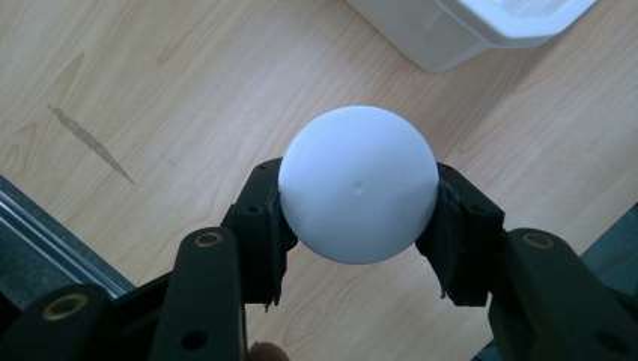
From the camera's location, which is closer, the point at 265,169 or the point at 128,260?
the point at 265,169

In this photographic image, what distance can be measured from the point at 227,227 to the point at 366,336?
0.771ft

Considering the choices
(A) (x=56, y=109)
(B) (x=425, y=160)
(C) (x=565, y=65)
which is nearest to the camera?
(B) (x=425, y=160)

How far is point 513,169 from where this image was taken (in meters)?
0.249

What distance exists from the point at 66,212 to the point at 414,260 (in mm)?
294

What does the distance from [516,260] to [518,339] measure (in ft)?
0.051

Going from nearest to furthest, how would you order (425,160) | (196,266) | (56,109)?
(196,266), (425,160), (56,109)

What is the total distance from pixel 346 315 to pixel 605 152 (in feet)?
0.775

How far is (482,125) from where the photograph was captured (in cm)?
24.7

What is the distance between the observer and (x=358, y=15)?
243 millimetres

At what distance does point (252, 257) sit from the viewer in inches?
3.05

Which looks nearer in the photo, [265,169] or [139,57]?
[265,169]

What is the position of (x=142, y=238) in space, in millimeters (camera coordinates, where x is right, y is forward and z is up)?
(-148, 274, -50)

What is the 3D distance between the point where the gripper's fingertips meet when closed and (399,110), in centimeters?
15.8

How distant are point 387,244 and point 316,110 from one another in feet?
0.586

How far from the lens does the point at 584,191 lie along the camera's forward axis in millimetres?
248

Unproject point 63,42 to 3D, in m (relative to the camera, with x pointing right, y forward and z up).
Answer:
(-0.203, 0.259, 0.110)

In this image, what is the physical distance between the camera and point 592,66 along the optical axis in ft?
0.779

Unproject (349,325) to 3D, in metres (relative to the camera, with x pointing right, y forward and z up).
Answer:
(0.027, 0.270, -0.122)

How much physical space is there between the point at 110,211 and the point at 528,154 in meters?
0.340

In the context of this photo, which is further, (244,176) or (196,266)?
(244,176)

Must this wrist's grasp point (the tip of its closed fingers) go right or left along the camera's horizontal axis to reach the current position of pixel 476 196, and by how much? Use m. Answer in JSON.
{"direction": "right", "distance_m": 0.029}

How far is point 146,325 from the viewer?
6.4cm

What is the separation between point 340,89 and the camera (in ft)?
0.820

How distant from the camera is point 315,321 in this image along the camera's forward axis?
272 mm

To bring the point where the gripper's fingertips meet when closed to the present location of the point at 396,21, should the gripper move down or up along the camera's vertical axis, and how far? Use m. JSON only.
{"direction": "up", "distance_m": 0.104}

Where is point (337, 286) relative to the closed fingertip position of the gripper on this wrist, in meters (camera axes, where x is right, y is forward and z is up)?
(0.006, 0.155, -0.081)
